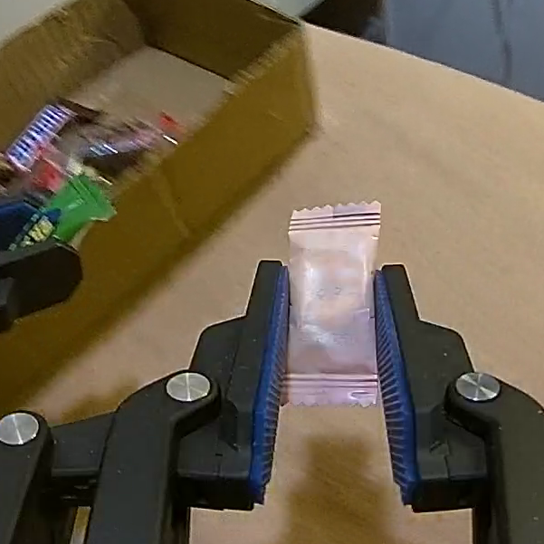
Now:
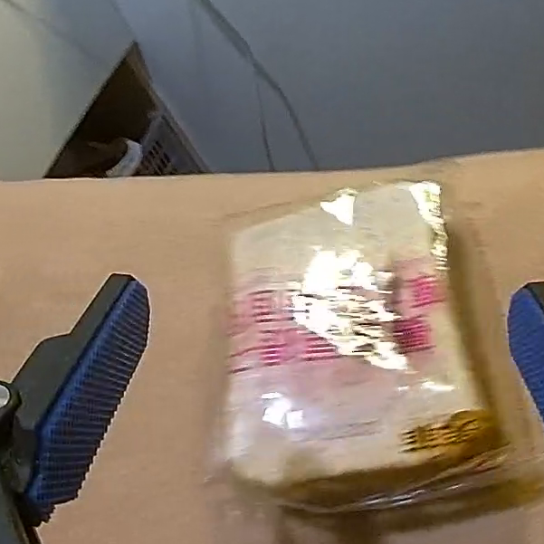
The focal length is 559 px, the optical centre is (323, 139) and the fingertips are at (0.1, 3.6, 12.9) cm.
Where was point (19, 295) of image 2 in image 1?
[371, 152]
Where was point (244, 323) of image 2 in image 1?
out of view
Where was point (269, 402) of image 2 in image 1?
out of view
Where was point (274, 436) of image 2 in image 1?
out of view
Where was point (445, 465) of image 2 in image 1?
out of view
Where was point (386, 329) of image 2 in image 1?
out of view
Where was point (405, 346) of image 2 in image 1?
out of view
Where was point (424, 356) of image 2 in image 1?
out of view
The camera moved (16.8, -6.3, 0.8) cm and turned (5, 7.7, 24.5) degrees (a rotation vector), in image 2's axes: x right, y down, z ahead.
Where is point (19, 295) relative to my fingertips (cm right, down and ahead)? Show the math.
Same point in image 1: (371, 152)
Lens distortion: too large to triangulate
Depth ~ 27.7 cm
Right of the camera ~ -17.4 cm
Down from the camera ~ 9.0 cm
Offset = (right, down, depth) - fingertips = (-17.4, 9.0, 27.7) - (0.1, 3.6, 12.9) = (-17.5, 5.4, 14.8) cm
Between the fingers? no
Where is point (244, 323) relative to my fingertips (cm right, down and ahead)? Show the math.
Same point in image 1: out of view, so can't triangulate
Depth ~ 18.3 cm
Right of the camera ~ -2.7 cm
Down from the camera ~ 6.3 cm
Offset = (right, down, depth) - fingertips = (-2.7, 6.3, 18.3) - (0.1, 3.6, 12.9) = (-2.8, 2.7, 5.4) cm
Between the fingers? no
